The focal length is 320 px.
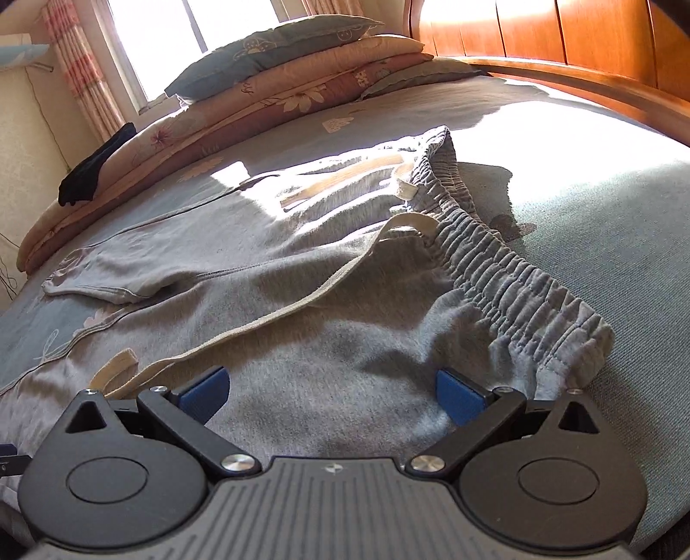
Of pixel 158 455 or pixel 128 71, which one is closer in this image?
pixel 158 455

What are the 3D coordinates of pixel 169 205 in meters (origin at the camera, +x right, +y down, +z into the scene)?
(-0.349, -0.191, 0.599)

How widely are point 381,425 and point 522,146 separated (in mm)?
361

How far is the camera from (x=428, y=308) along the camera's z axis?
0.181 m

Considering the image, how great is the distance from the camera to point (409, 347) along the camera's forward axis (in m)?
0.160

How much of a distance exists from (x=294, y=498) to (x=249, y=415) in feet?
0.421

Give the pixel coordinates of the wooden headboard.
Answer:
(603, 43)

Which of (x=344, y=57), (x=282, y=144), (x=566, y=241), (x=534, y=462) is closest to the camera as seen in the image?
(x=534, y=462)

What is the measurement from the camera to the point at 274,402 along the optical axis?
0.548 ft

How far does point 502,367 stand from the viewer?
135mm

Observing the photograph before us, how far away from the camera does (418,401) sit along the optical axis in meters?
0.139

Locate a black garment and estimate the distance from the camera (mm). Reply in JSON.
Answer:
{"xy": [95, 166], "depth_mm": 856}

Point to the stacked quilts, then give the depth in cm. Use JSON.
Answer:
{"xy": [268, 99], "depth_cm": 86.7}

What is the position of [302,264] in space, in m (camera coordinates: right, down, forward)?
(-0.023, -0.023, 0.233)

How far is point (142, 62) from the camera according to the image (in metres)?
1.814

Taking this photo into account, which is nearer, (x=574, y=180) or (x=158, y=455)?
(x=158, y=455)

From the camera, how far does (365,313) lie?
196 millimetres

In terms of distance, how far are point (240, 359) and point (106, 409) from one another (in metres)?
0.132

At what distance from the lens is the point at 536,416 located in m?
0.076

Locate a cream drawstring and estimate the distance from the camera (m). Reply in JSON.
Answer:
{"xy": [276, 315], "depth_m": 0.208}

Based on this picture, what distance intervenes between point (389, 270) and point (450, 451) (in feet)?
0.519
